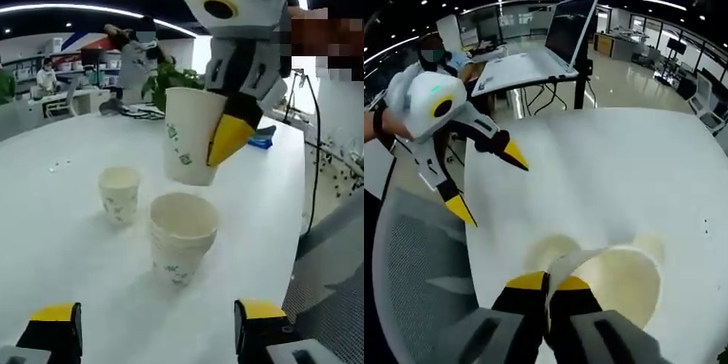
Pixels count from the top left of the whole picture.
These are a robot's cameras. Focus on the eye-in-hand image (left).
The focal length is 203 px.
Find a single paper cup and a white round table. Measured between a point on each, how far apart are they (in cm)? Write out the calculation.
Single paper cup: pixel (119, 192), depth ≈ 30.1 cm
White round table: pixel (17, 239), depth ≈ 29.5 cm
Gap across the image ≈ 20.5 cm
Depth gap = 30.1 − 29.5 = 0.6 cm
Straight-line distance = √(gap across the image² + depth gap²) = √(20.5² + 0.6²) = 20.5 cm
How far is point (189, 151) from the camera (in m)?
0.178
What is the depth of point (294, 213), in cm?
39.2
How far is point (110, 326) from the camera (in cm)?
20.5
